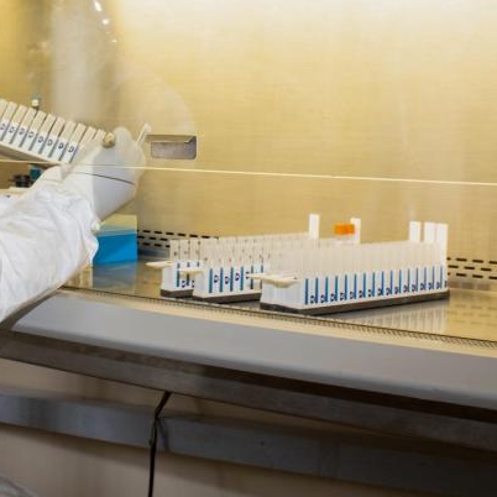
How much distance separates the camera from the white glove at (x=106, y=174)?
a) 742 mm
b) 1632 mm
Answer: b
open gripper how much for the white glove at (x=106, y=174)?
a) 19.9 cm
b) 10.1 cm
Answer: b
